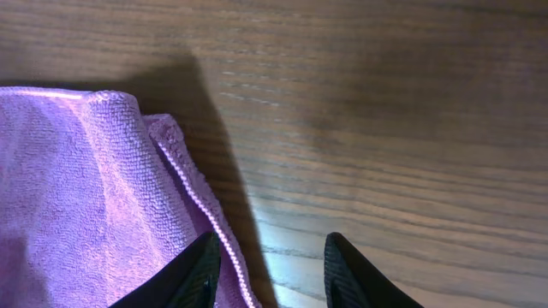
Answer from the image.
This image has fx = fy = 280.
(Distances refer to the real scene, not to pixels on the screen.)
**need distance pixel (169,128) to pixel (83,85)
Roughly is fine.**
7 cm

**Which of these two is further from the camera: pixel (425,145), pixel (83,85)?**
pixel (83,85)

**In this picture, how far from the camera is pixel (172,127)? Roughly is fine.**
16 cm

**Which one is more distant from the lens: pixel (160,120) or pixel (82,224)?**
pixel (82,224)

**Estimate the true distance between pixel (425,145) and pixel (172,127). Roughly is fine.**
14 cm

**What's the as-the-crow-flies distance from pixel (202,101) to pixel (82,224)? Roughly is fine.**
12 cm

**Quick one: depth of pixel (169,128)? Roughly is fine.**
16 cm

